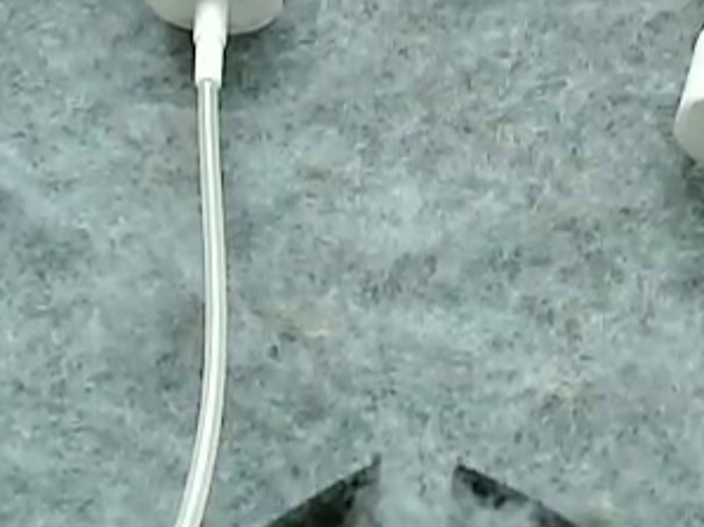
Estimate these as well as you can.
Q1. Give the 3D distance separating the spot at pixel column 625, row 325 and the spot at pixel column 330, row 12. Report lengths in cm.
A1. 7.7 cm.

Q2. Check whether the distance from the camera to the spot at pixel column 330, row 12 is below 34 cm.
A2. Yes.

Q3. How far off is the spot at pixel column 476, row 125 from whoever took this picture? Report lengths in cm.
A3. 18.3 cm.

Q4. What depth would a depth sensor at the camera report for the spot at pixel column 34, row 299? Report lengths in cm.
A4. 17.7 cm.

